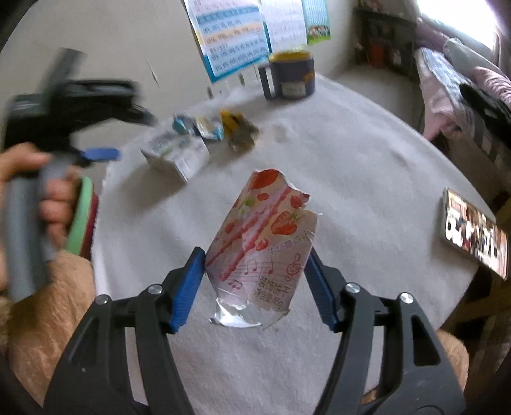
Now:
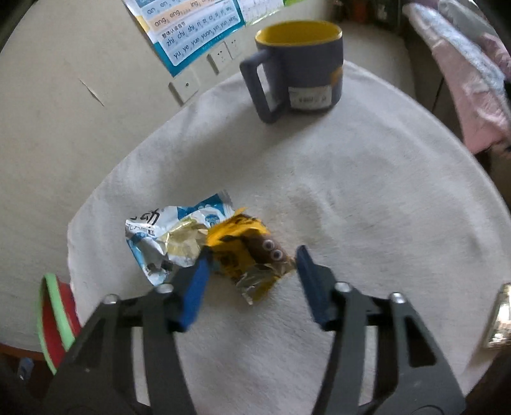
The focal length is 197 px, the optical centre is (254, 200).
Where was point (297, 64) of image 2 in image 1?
[286, 70]
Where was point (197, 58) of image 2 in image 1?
[231, 74]
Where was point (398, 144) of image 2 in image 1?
[341, 112]
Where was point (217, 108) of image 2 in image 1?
[243, 94]
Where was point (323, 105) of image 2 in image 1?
[299, 93]
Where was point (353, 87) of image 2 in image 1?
[324, 90]
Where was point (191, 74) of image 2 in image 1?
[225, 84]
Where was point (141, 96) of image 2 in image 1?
[186, 89]
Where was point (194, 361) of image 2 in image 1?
[193, 198]
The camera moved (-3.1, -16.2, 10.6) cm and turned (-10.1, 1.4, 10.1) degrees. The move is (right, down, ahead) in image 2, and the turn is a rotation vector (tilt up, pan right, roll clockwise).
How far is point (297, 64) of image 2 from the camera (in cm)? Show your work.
Match in image 1: (286, 70)
Lens distortion: too large to triangulate
Estimated depth ≈ 12.9 cm
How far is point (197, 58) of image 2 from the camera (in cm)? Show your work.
Match in image 1: (231, 74)
Lens distortion: too large to triangulate
Estimated depth ≈ 46.2 cm
